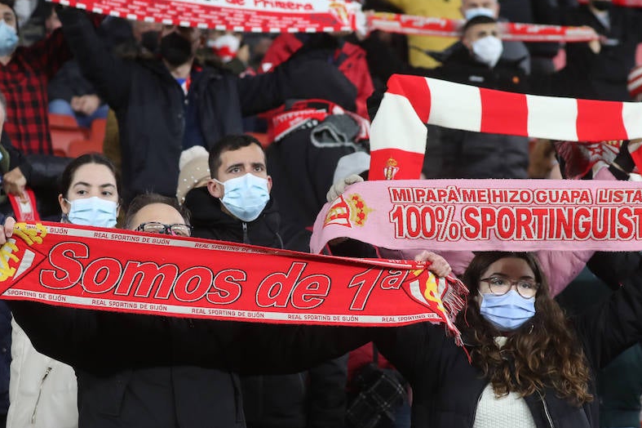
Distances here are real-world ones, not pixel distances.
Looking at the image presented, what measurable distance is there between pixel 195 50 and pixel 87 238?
20.6ft

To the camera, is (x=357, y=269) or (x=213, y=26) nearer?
(x=357, y=269)

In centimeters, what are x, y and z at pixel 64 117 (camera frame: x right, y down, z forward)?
(-166, -63, 1950)

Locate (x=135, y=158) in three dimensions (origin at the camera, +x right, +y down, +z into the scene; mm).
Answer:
(-895, -265, 14473)

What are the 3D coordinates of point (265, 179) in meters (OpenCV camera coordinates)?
(-0.19, -0.12, 10.43)

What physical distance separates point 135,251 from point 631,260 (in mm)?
2916

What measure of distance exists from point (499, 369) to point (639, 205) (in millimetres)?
1029

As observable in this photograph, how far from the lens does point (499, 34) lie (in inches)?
649

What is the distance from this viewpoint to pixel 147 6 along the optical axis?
48.5 ft

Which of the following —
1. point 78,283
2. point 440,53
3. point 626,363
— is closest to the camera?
point 78,283

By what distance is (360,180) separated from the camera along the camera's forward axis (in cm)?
1010

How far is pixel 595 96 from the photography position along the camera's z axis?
1510cm

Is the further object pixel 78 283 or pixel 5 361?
pixel 5 361

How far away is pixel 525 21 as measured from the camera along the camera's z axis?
23.5 meters

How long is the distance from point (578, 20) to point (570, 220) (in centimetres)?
1166

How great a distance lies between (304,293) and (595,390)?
1.25 m

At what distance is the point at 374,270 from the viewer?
30.7 feet

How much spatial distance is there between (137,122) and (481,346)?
5081mm

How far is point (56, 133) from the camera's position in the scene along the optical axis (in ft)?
63.2

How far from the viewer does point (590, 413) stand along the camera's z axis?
1005 cm

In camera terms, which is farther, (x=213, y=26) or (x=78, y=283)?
(x=213, y=26)

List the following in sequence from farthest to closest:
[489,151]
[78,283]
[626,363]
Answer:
[489,151] → [626,363] → [78,283]

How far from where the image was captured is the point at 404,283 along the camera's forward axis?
9293mm
